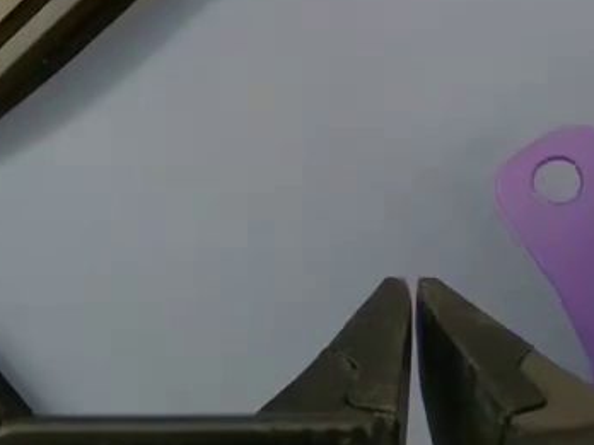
Prompt: Measure the spot at pixel (x=492, y=108) to the spot at pixel (x=127, y=92), straight line. Report lengths in inches.
Response: Around 4.6 in, point to point.

Prompt: Measure the spot at pixel (x=471, y=370) to the spot at pixel (x=582, y=63), straight line. Report lengths in inches.
Response: Around 4.9 in, point to point.

Prompt: Measure the spot at pixel (x=176, y=31) to the spot at pixel (x=444, y=46), straight line. Report lengths in inches.
Response: Around 3.4 in, point to point.

Prompt: Compute the depth of the spot at pixel (x=176, y=31) in camera coordinates. Report lengths in inches.
Response: Roughly 7.1 in.

Prompt: At what distance from the camera does the spot at pixel (x=444, y=46) appear? Report lengths in inches.
Response: Maybe 6.4 in.

Prompt: The spot at pixel (x=190, y=67) vs the spot at pixel (x=582, y=63), which is nearer the lens?
Response: It's the spot at pixel (x=582, y=63).

Prompt: What's the camera's distance to the spot at pixel (x=127, y=92)? Report lengths in inches.
Response: 7.4 in from the camera.

